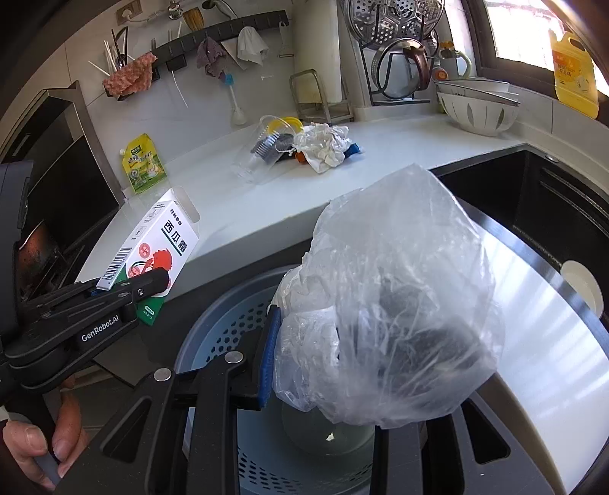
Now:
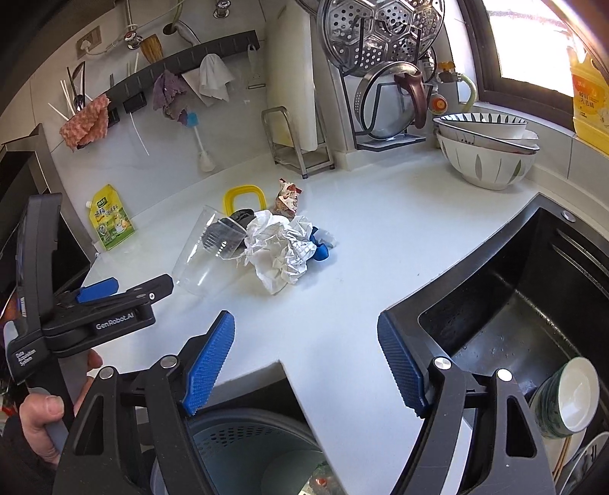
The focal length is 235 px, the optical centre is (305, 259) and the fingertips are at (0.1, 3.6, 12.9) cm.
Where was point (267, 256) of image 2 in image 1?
[314, 147]
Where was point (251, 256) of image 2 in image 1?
[302, 147]
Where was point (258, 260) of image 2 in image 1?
[307, 150]
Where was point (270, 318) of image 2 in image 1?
[318, 185]
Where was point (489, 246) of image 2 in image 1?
[479, 158]
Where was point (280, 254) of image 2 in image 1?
[324, 147]
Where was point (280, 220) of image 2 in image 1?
[324, 125]
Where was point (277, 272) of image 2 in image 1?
[321, 161]
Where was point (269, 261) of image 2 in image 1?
[315, 153]
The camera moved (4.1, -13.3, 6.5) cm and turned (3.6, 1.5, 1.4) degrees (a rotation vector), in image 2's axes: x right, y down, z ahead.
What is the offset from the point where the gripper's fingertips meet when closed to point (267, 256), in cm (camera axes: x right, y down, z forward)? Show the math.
In image 1: (314, 147)
Lens distortion: too large to triangulate
Depth by eye ≈ 24.1 cm
Right of the camera = (x - centre x) · depth / focal length = (267 - 305) · 24.1 / 235 = -3.9 cm
Down from the camera = (y - centre y) · depth / focal length = (256 - 259) · 24.1 / 235 = -0.3 cm
From the fingertips = (right, down, depth) - fingertips = (-3.9, -0.3, 24.1) - (0.1, 3.6, 12.9) = (-4.0, -3.9, 11.2) cm
Between the fingers? no
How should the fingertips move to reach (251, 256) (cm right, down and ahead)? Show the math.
In image 1: (302, 147)
Lens distortion: too large to triangulate
Depth by eye ≈ 24.4 cm
Right of the camera ≈ -5.8 cm
Down from the camera ≈ -0.4 cm
From the fingertips = (right, down, depth) - fingertips = (-5.8, -0.4, 24.4) - (0.1, 3.6, 12.9) = (-5.9, -4.0, 11.5) cm
Between the fingers? no
